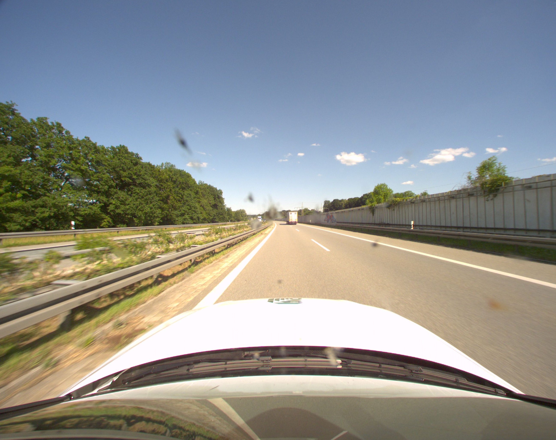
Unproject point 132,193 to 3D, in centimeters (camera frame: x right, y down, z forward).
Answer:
(-3594, -594, 5013)

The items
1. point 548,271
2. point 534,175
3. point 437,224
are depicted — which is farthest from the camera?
point 437,224

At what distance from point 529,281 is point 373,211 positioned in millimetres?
20578

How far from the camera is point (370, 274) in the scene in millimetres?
5627

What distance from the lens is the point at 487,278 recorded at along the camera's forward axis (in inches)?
199

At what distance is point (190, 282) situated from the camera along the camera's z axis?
5.42 meters

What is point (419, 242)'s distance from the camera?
39.6 ft

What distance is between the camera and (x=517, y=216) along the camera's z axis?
9.58 metres

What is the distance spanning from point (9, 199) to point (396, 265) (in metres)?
45.7

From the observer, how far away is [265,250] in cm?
1032

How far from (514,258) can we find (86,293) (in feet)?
37.3

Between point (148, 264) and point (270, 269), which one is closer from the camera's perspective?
point (148, 264)

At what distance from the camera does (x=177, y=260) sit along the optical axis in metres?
5.00

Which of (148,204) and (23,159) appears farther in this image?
(148,204)

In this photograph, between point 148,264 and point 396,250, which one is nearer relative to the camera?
point 148,264

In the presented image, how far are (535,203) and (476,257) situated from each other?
457cm

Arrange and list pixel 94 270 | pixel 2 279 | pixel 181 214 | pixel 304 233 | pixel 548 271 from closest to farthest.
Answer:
pixel 2 279 → pixel 94 270 → pixel 548 271 → pixel 304 233 → pixel 181 214

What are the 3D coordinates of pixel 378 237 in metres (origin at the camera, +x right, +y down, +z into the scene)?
(7.54, 1.40, 16.20)

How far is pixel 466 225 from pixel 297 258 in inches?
437

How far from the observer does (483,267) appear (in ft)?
20.2

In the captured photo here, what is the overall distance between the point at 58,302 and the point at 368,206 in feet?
88.2

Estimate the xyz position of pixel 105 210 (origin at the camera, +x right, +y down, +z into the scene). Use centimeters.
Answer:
(-3989, -186, 4690)

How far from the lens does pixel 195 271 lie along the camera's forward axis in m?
6.17
